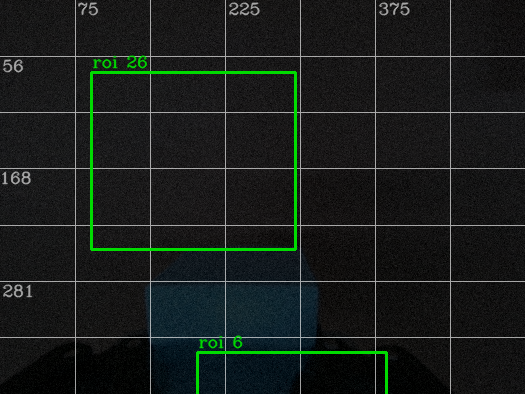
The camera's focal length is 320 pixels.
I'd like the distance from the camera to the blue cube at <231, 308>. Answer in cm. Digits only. 11.2
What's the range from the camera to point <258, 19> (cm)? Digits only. 21.9
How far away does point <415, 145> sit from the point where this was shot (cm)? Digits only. 22.5
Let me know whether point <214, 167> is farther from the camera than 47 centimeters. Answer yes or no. No
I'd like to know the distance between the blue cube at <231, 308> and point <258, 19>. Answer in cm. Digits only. 19.5
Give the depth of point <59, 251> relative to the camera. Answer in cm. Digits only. 25.3
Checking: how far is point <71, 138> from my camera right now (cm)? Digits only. 23.9
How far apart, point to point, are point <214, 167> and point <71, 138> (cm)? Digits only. 11.2
